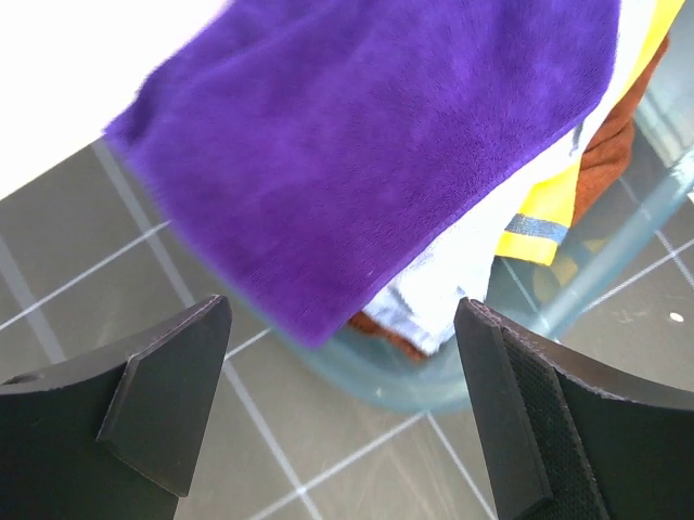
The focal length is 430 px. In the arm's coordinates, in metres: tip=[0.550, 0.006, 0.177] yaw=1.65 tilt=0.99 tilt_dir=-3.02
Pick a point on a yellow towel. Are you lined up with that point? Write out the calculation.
Yellow towel: pixel (545, 216)
Spot straight below the gripper: (352, 310)
Gap right in the picture ≈ 0.110 m
Gap up in the picture ≈ 0.055 m
Picture right, in the arm's axes = (cos(yaw), sin(yaw)) = (cos(1.65), sin(1.65)) = (-0.079, 0.997)
Picture up, in the arm's axes = (-sin(yaw), cos(yaw)) = (-0.997, -0.079)
Move = gap right × picture right + gap up × picture up = 0.110 × (-0.079, 0.997) + 0.055 × (-0.997, -0.079) = (-0.064, 0.105) m
Goal = tip + move = (0.550, 0.006) + (-0.064, 0.105) = (0.486, 0.111) m
Distance to move = √((-0.064)² + 0.105²) = 0.123 m
Lined up (within 0.02 m)? 0.123 ≥ 0.02, so no
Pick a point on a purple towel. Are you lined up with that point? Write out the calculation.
Purple towel: pixel (315, 138)
Spot straight below the gripper: (352, 310)
Gap right in the picture ≈ -0.021 m
Gap up in the picture ≈ 0.091 m
Picture right, in the arm's axes = (cos(yaw), sin(yaw)) = (cos(1.65), sin(1.65)) = (-0.079, 0.997)
Picture up, in the arm's axes = (-sin(yaw), cos(yaw)) = (-0.997, -0.079)
Move = gap right × picture right + gap up × picture up = -0.021 × (-0.079, 0.997) + 0.091 × (-0.997, -0.079) = (-0.089, -0.028) m
Goal = tip + move = (0.550, 0.006) + (-0.089, -0.028) = (0.461, -0.022) m
Distance to move = √((-0.089)² + (-0.028)²) = 0.093 m
Lined up (within 0.02 m)? 0.093 ≥ 0.02, so no
